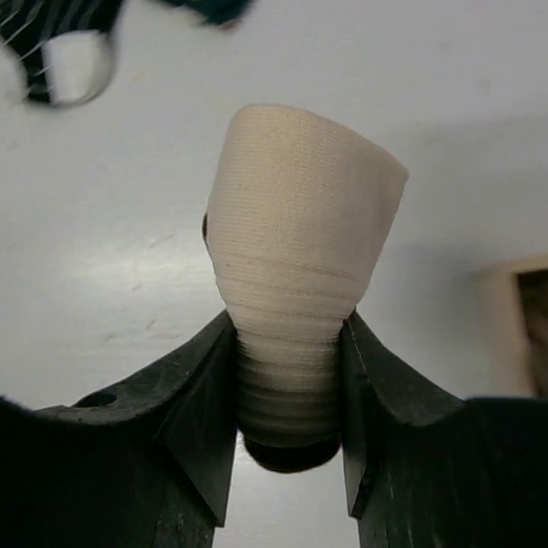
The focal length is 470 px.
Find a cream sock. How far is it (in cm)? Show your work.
Pixel: (305, 200)
Endpoints: (242, 431), (326, 120)
Span in the image = sqrt((326 - 242)^2 + (431 - 120)^2) = 322 px
True span: about 8.3 cm
Distance = focal length * true span / span in the image = 470 * 8.3 / 322 = 12.1 cm
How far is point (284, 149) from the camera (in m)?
0.12
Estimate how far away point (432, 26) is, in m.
0.31
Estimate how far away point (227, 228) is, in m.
0.12
